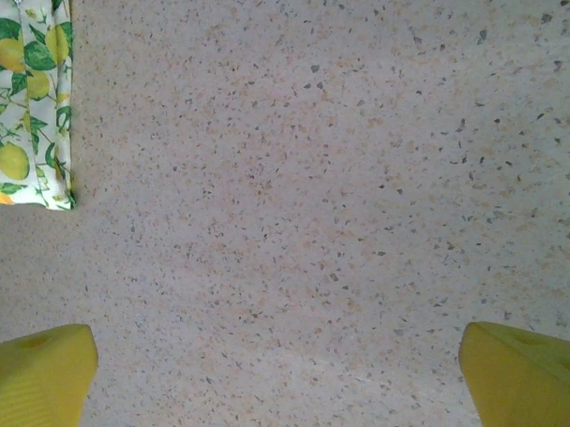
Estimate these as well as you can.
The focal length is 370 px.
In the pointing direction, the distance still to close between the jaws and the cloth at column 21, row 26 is 22.1 cm.
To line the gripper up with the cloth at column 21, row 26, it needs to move 18.1 cm left.
